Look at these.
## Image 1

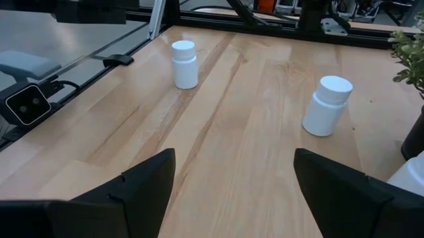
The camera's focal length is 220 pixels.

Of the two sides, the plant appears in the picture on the right.
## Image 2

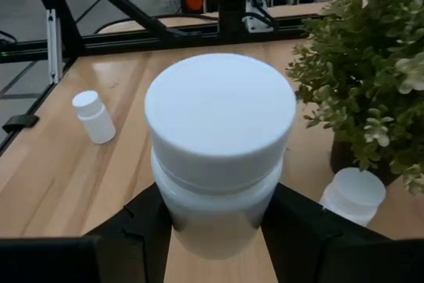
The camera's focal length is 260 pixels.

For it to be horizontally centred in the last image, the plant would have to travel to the left.
